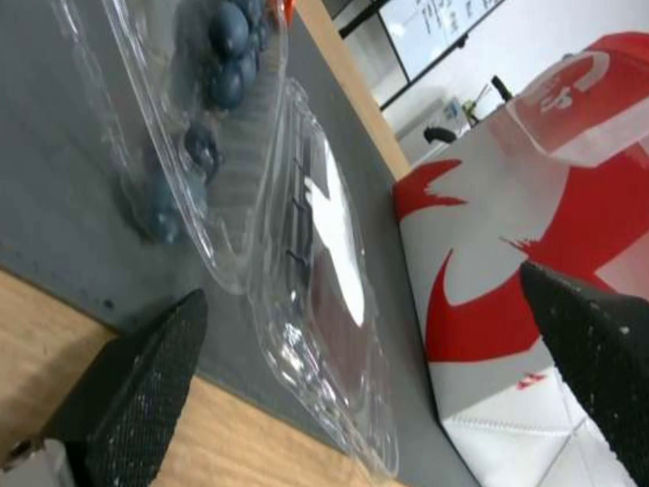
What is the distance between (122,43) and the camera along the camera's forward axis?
14.6 cm

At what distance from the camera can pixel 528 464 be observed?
348 millimetres

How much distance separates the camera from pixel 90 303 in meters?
0.10

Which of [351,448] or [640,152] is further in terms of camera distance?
[640,152]

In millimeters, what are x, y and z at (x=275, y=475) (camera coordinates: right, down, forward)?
(-18, 64, 135)

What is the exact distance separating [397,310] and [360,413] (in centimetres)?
15.5

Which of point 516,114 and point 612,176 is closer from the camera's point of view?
point 612,176

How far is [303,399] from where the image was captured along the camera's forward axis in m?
0.16

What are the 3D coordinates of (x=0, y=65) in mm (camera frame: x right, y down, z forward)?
(-89, -37, 103)

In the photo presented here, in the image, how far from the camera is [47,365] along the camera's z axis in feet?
0.28

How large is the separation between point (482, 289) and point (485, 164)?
132 mm

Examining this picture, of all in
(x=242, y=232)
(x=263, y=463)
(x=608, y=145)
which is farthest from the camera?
(x=608, y=145)

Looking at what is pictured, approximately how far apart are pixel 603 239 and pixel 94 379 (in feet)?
1.14

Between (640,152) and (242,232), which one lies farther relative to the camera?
(640,152)

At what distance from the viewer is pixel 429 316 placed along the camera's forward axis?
36.9 centimetres

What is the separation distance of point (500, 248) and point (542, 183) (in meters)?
0.06

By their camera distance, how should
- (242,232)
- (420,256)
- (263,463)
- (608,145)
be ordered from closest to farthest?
(263,463) → (242,232) → (608,145) → (420,256)

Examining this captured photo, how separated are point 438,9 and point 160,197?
2770 millimetres

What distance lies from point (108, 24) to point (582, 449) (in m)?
0.44

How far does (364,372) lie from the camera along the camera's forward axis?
0.22 metres

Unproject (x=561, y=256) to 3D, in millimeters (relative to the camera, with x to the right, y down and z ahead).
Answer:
(197, 8, 309)

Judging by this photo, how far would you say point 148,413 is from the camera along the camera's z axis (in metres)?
0.08

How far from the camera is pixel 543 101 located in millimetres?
383
